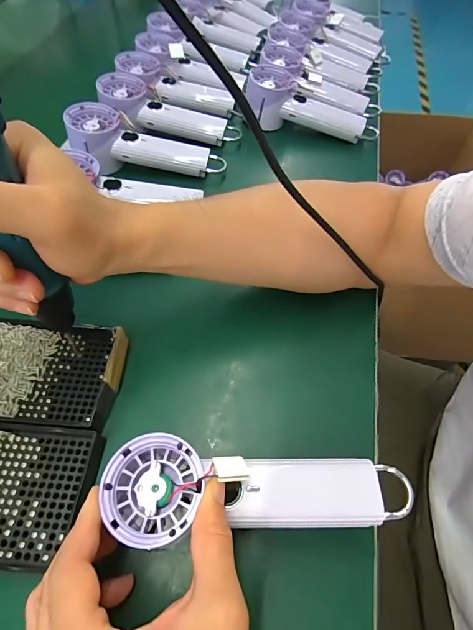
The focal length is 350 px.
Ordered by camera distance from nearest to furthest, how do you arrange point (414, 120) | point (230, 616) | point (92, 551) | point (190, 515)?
point (230, 616)
point (92, 551)
point (190, 515)
point (414, 120)

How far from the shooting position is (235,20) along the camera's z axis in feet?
2.183

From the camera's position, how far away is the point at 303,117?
1.637 feet

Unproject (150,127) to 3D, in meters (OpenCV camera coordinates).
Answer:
(-0.119, -0.259, 0.489)

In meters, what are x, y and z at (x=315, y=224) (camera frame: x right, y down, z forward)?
(0.058, -0.066, 0.259)

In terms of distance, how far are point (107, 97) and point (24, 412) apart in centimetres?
39.5

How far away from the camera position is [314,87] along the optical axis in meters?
0.525

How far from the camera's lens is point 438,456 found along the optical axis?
36.3 cm

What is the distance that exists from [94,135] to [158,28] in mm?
308

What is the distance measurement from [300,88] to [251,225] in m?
0.371

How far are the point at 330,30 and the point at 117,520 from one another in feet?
2.625

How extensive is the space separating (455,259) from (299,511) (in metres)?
0.204

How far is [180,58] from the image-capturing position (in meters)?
0.540

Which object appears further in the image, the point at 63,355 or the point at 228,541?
the point at 63,355

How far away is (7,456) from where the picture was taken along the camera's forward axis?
0.858 ft

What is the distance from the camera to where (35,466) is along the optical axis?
10.21 inches

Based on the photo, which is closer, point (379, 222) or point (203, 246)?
point (203, 246)

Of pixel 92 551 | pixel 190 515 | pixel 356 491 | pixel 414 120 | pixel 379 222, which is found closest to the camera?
pixel 92 551

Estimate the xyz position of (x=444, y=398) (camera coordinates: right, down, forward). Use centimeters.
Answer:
(26.6, 10.7, 45.3)

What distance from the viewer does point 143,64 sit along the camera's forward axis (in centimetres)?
52.1

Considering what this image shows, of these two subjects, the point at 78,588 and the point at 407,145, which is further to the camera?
the point at 407,145

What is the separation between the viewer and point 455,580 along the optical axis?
0.322 meters

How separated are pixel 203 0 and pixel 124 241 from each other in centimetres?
70.2
